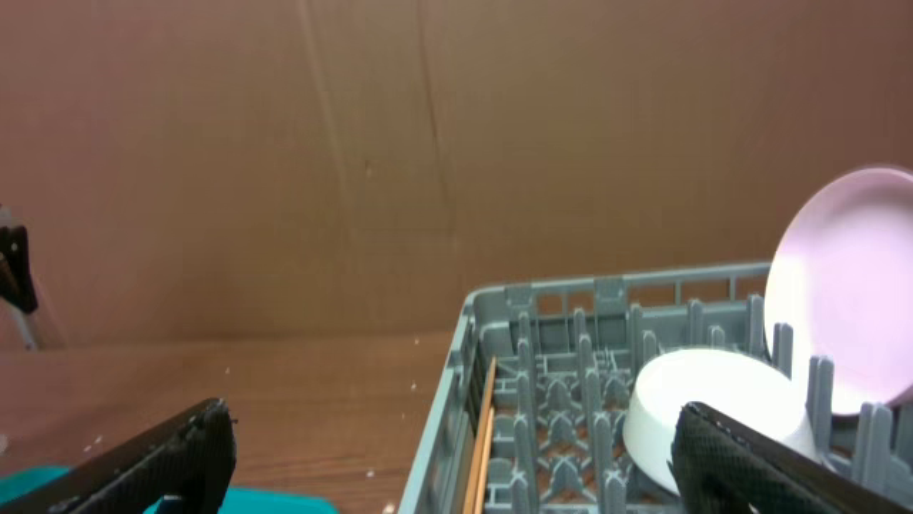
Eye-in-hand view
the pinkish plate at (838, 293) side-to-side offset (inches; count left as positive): -13
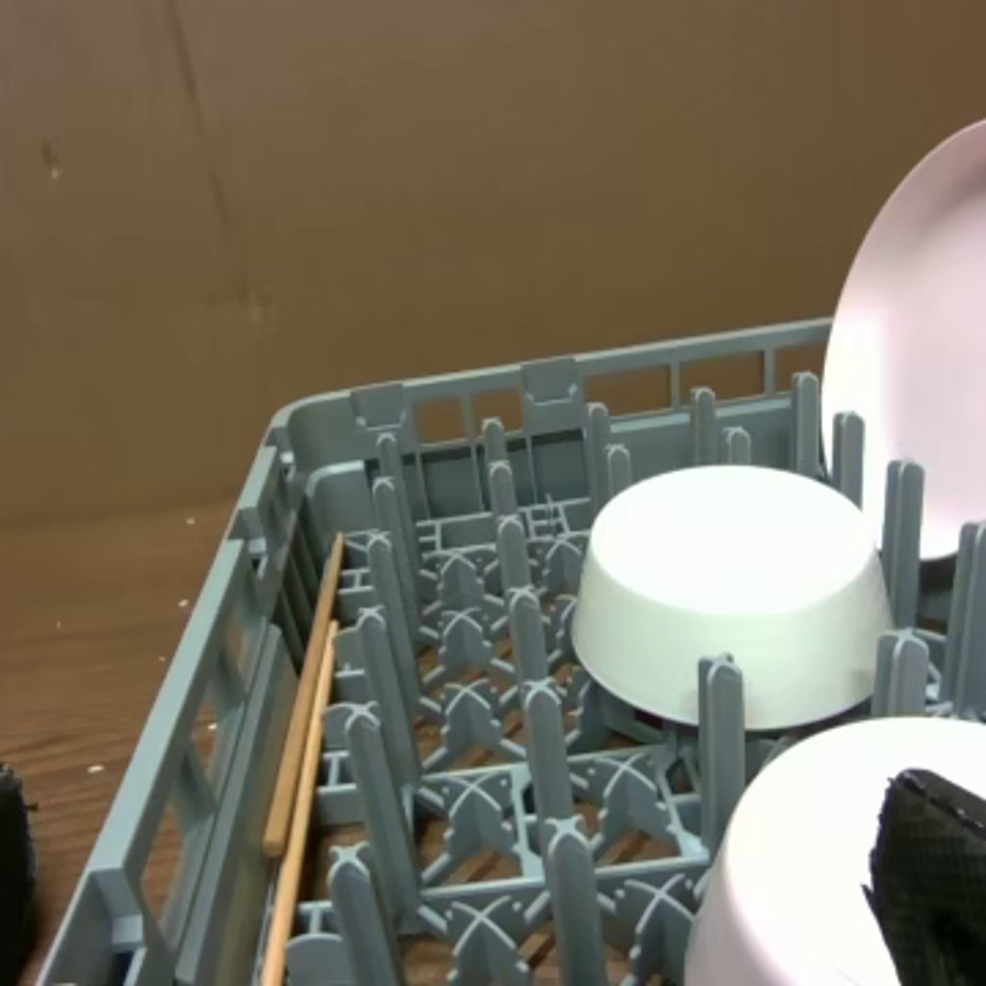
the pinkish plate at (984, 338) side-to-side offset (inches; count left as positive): -9
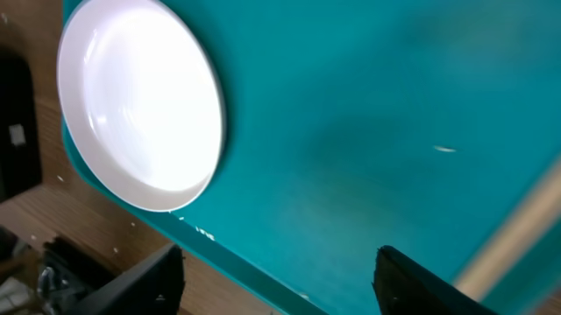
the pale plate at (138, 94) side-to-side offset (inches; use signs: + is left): 5
